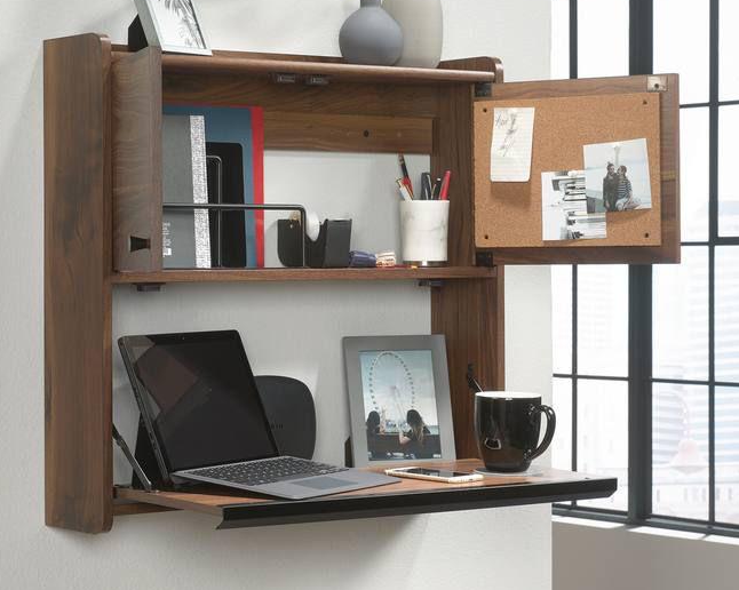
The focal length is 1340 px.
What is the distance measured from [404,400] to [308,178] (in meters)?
0.47

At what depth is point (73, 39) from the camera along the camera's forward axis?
2241 mm

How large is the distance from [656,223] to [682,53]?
203cm

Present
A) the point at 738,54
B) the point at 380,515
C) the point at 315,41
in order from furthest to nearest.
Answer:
the point at 738,54
the point at 315,41
the point at 380,515

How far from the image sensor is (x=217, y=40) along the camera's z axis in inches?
98.2

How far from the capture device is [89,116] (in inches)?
86.8

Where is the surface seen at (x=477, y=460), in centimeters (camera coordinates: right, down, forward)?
(21, 32, 262)

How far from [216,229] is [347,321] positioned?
38cm

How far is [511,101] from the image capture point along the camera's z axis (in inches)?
100

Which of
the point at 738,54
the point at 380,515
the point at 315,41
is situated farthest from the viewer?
the point at 738,54

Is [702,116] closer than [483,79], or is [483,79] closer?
[483,79]

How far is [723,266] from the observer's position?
426 centimetres

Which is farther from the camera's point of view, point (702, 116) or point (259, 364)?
point (702, 116)

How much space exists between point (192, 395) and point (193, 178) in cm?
38

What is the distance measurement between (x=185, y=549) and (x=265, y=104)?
838mm

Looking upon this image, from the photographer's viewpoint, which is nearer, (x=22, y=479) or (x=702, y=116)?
(x=22, y=479)

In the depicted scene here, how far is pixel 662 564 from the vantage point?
4.18 m

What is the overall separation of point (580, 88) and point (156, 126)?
0.86m

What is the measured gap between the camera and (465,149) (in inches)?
103

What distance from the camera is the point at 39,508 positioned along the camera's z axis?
2298 mm

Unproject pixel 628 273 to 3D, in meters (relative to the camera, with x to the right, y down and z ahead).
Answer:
(0.85, -0.07, 4.45)

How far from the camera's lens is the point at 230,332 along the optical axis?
245cm

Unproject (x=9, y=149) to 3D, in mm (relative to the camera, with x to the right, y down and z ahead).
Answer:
(-617, -250, 2284)
